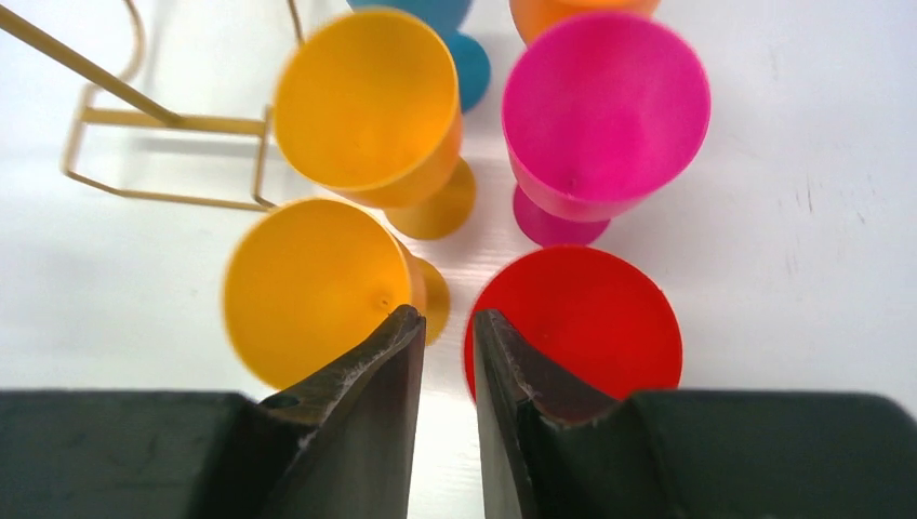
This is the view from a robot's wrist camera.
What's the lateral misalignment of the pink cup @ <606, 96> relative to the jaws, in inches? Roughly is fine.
right 3
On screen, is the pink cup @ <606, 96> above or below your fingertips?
above
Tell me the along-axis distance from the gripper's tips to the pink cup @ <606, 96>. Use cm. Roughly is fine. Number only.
14
